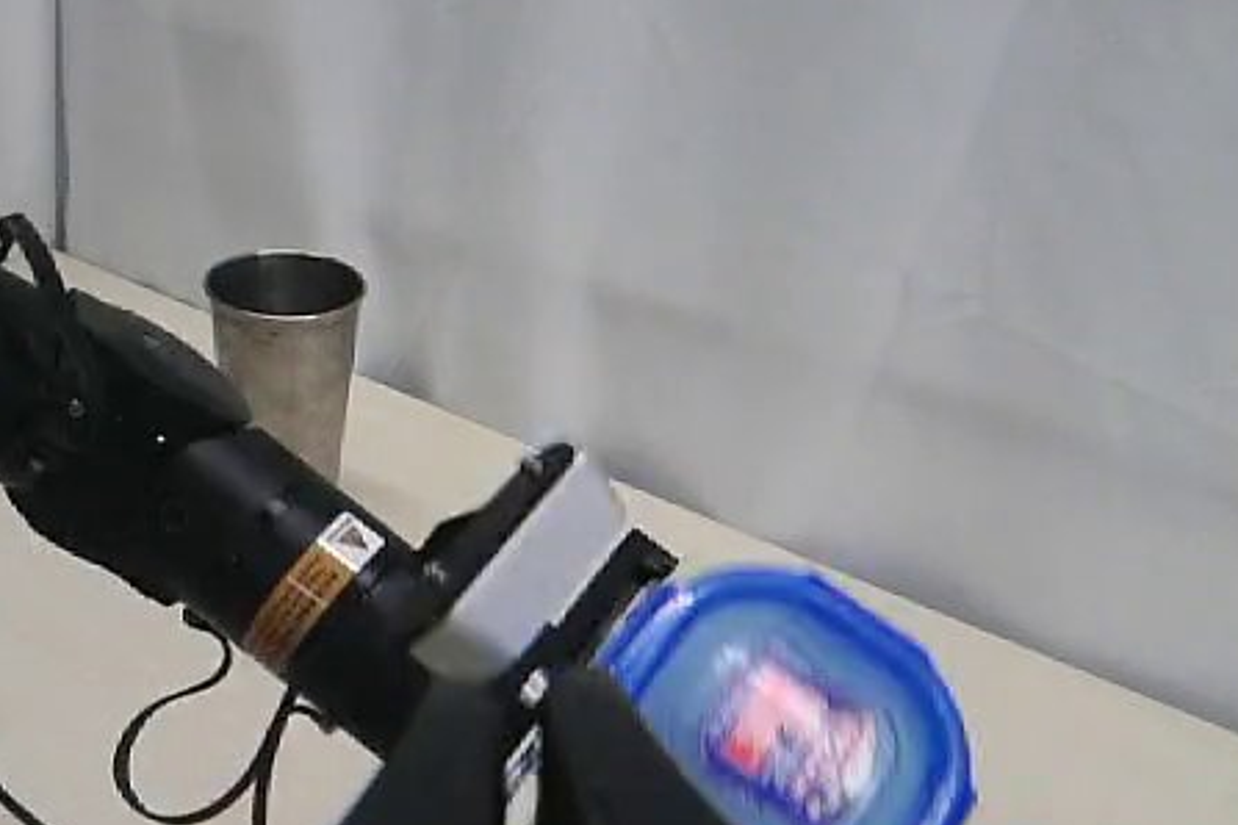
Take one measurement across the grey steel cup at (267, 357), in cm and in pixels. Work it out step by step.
Physical size ≈ 7.5 cm
Opposite edges: (215, 350), (350, 369)
Size in the image = √((350 − 215)² + (369 − 350)²) = 136 px
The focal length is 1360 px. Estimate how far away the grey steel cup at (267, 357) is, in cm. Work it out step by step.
Depth = focal length × physical size ÷ size in the image = 1360 × 7.5 ÷ 136 = 75.0 cm
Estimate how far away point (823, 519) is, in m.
0.842
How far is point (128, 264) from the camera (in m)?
1.092
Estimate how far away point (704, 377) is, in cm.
84.7
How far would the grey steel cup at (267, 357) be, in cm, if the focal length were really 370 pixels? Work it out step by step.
Depth = focal length × physical size ÷ size in the image = 370 × 7.5 ÷ 136 = 20.4 cm
